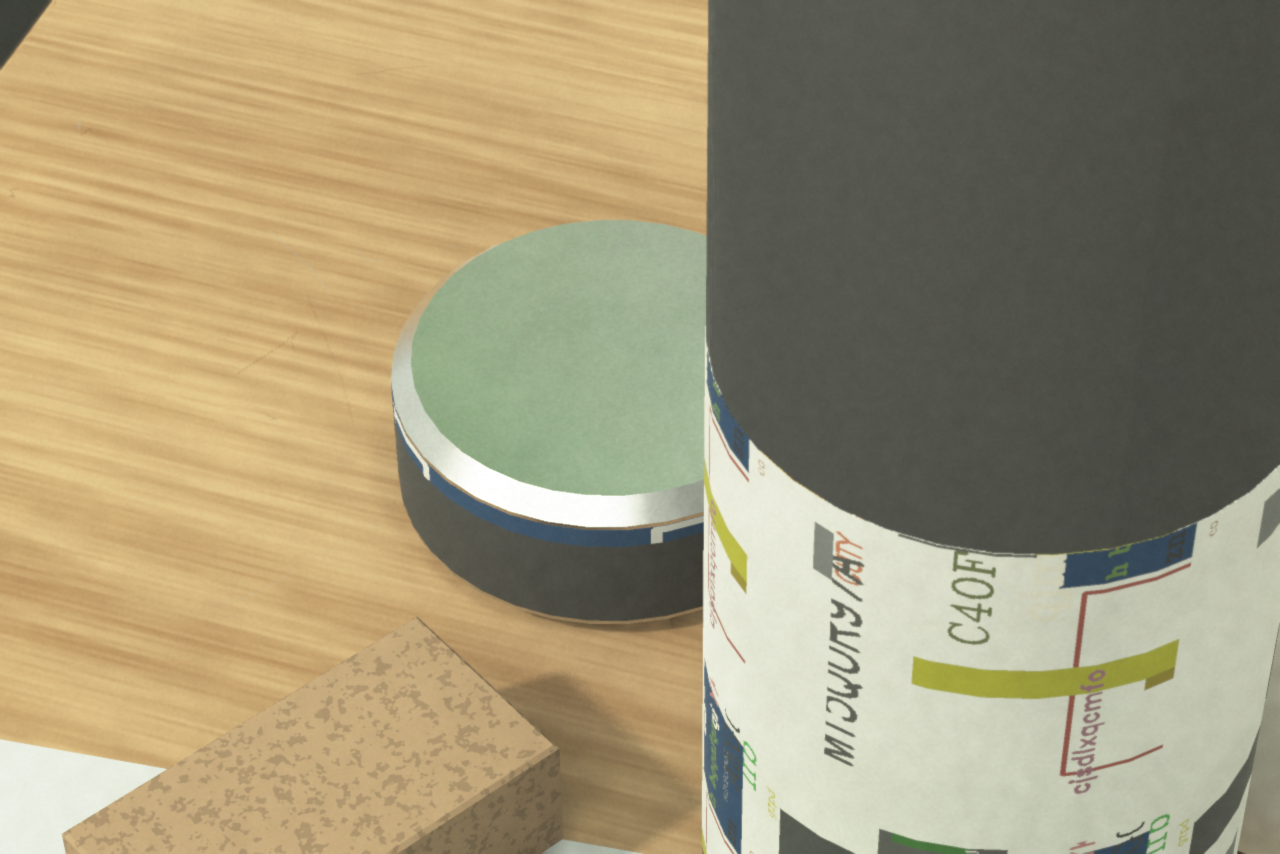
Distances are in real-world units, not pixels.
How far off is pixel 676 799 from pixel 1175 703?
157 millimetres

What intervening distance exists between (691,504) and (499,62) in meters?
0.178

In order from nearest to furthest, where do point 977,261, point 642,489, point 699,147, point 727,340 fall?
1. point 977,261
2. point 727,340
3. point 642,489
4. point 699,147

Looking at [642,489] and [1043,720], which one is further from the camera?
[642,489]

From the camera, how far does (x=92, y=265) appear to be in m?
0.733

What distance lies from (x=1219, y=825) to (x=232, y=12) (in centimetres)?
35.9

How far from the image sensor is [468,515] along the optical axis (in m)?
0.646

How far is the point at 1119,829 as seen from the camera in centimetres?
50.6

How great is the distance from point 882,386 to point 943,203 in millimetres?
34

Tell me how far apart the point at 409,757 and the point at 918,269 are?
0.667ft

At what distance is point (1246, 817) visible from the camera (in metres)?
0.611

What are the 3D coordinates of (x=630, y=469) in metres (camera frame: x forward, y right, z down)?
(0.639, -0.002, 0.008)

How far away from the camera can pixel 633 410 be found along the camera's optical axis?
2.133ft

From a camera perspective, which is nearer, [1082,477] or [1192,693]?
[1082,477]

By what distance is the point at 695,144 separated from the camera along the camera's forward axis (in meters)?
0.759

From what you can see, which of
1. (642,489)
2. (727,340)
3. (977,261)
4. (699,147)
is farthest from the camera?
(699,147)

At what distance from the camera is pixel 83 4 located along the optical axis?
31.35 inches

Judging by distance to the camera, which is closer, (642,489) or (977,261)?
(977,261)

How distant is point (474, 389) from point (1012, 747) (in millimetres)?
194

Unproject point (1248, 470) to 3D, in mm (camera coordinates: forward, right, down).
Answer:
(463, 82, 6)

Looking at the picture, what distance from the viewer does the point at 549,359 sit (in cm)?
66.0

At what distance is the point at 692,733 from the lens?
2.098ft

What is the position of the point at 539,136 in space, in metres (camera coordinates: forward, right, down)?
(0.761, -0.022, -0.064)
